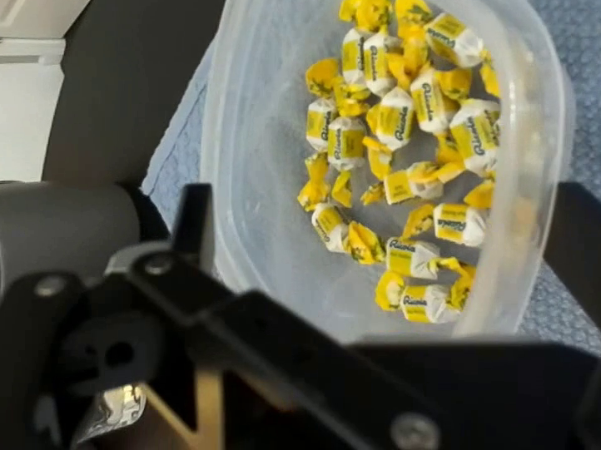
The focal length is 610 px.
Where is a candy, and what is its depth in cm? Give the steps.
Location: (474, 128)
Endpoints: (473, 171), (475, 100)
Apparent span = sqrt((475 - 473)^2 + (171 - 100)^2) = 71 px
Actual span: about 2.4 cm
Depth = focal length * actual span / apparent span = 610 * 2.4 / 71 = 20.6 cm
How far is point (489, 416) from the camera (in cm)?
8.2
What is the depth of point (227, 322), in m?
0.09
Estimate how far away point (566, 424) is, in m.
0.08
